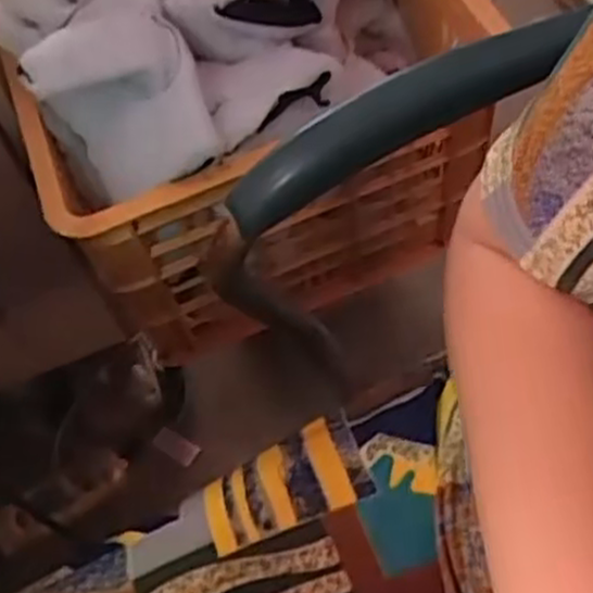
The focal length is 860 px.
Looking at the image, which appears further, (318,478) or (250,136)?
(250,136)

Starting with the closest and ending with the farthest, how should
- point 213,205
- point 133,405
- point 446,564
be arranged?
point 446,564 → point 213,205 → point 133,405

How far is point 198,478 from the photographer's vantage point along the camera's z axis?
1.09 meters

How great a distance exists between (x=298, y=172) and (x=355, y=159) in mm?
31

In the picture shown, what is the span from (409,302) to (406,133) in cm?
60.9

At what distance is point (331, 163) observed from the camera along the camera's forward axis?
45.8 centimetres

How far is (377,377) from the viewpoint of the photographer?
111.8 cm

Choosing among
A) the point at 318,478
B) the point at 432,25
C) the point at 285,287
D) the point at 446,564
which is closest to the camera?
the point at 446,564

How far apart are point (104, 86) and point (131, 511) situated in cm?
61.1

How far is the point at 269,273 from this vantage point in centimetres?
78.7

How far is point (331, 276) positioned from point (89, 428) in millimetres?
399

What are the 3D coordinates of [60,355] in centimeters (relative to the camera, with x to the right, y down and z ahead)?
(-29.8, 7.4, 108.1)

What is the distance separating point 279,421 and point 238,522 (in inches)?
24.72

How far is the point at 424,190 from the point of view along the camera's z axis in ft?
2.53

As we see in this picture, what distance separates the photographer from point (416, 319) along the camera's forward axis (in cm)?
108.6

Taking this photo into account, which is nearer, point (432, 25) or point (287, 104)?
point (287, 104)

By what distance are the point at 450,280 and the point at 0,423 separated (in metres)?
0.84

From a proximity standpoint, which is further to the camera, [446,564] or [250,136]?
[250,136]

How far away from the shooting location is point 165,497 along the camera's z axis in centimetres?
107.4

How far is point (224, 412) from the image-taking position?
3.543 feet

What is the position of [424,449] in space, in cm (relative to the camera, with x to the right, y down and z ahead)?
(6.8, 8.1, 48.1)

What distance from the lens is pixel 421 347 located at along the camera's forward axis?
43.84 inches

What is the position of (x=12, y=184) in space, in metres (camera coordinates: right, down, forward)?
(-0.239, -0.094, 0.704)
